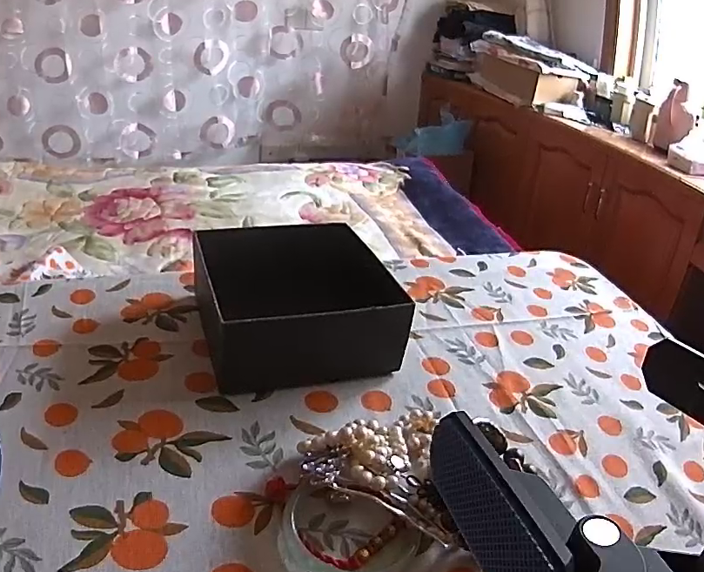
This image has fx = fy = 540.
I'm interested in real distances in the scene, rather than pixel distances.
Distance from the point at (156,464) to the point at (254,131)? roughly 2.09 meters
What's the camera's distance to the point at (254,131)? roughly 2.19 meters
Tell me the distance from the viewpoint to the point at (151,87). roughly 1.93 meters
